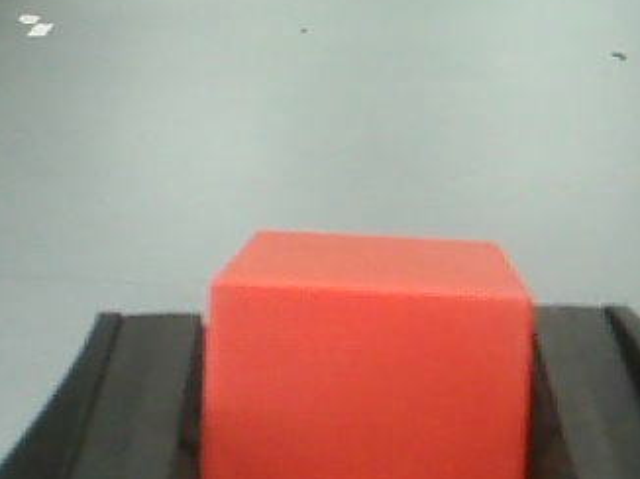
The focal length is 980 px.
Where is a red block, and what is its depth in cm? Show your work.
Location: (368, 360)
Opposite edges: (205, 410), (524, 428)
Span in pixels = √((524 − 205)² + (428 − 410)²) = 320 px
True span ≈ 3.3 cm
Distance from the camera = focal length × true span / span in pixels = 980 × 3.3 / 320 = 10.1 cm
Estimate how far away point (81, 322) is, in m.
1.50
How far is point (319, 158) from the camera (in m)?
1.79
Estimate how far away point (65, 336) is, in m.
1.48
